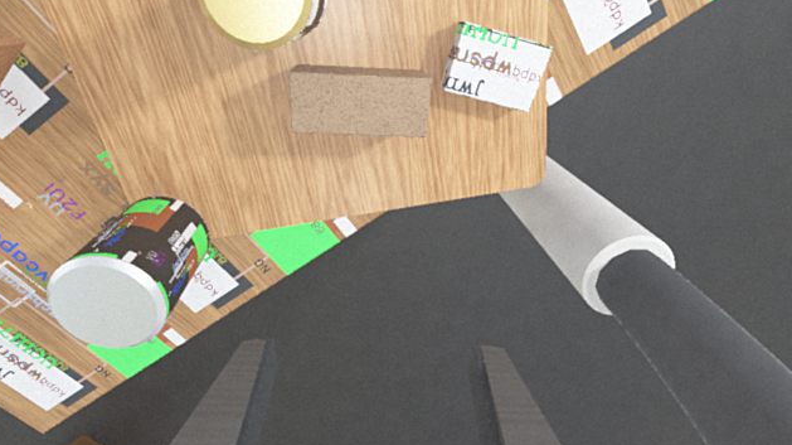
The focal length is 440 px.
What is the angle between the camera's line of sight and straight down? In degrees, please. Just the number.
26
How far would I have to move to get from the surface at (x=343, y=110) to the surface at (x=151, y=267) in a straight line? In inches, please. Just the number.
6.6
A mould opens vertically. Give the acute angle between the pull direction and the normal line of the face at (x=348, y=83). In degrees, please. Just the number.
0
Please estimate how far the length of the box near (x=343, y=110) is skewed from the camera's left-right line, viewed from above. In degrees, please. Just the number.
3
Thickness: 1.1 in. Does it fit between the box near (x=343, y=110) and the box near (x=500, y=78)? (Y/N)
N
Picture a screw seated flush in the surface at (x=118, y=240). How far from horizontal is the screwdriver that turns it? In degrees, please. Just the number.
0
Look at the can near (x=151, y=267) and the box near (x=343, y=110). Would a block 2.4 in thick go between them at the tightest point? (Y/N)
Y
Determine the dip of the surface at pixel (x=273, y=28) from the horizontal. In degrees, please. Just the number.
0
